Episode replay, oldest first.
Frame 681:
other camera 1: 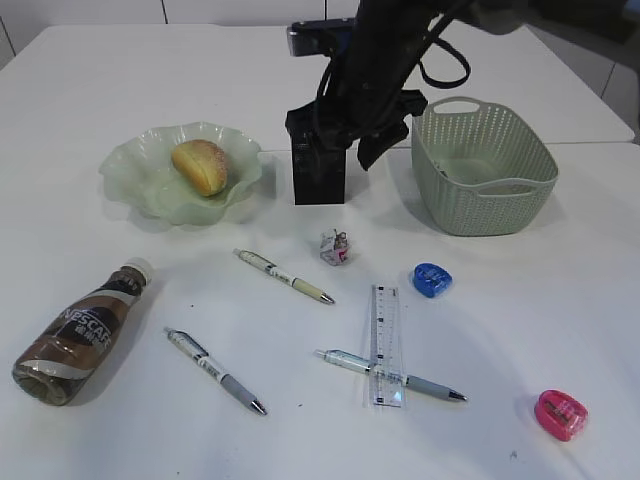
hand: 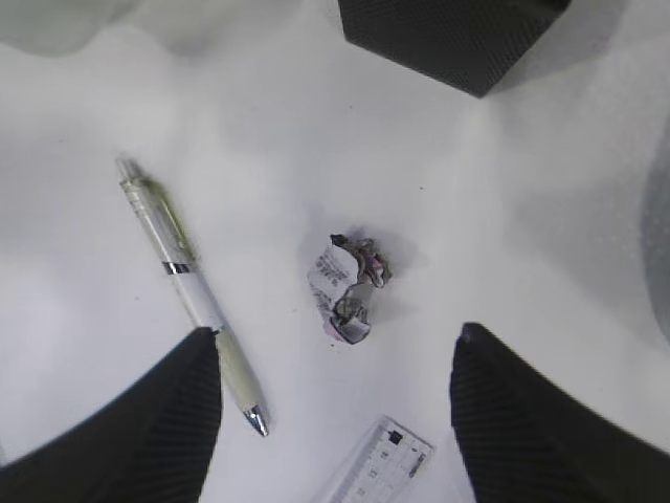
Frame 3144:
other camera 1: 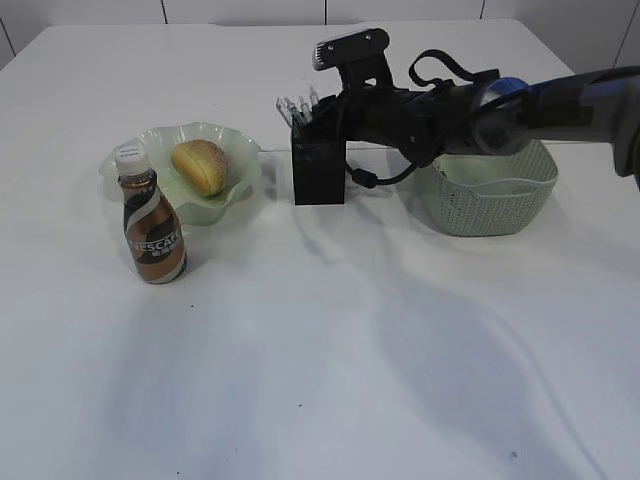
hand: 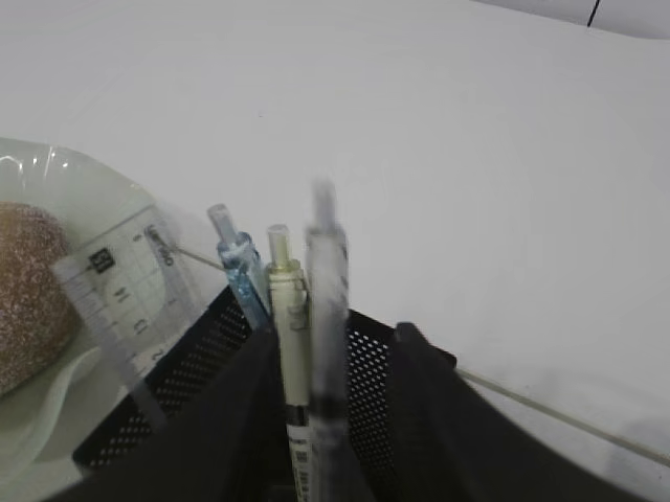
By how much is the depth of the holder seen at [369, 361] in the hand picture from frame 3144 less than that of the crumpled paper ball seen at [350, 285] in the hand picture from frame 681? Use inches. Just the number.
2.5
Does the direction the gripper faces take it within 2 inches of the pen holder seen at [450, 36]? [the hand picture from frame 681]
Nope.
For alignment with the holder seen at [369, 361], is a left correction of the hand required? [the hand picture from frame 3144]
Nope.
